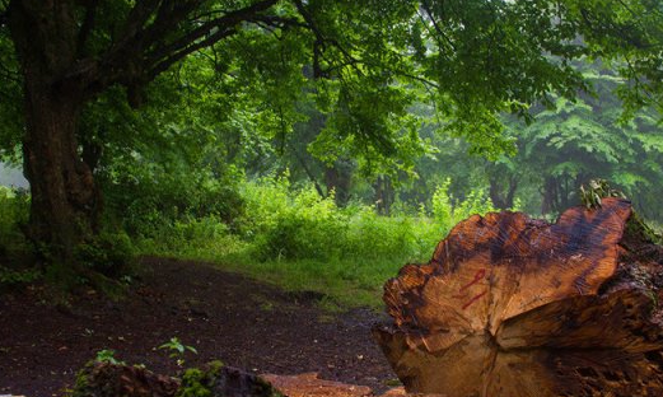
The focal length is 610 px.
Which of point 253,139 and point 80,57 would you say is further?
point 253,139

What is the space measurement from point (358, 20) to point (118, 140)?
4534mm

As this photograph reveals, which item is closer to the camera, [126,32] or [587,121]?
[126,32]

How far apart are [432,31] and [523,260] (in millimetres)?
5936

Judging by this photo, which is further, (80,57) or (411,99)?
(411,99)

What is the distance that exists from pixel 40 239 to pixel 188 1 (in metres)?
3.32

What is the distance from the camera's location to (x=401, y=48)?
937 centimetres

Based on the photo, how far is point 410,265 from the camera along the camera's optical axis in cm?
371

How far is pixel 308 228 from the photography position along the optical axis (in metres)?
13.4

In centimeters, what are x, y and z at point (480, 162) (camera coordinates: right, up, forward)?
(828, 202, 3323)

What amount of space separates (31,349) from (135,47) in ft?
11.5

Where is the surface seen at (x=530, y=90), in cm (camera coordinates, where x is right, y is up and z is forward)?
(257, 139, 768)

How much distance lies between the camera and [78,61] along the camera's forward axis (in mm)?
7113

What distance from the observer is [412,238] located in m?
14.2

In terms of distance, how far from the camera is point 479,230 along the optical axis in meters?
3.54

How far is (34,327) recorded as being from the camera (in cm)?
612

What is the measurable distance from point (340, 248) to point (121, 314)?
6.96 metres

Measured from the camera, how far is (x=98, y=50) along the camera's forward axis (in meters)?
8.84

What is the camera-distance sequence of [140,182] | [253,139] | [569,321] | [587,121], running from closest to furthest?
[569,321], [140,182], [253,139], [587,121]

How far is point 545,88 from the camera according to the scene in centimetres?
749

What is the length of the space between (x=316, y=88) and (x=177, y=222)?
208 inches

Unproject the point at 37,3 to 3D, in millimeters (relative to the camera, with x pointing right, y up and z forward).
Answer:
(-3201, 2143, 6882)

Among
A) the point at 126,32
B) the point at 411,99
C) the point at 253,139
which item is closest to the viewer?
the point at 126,32
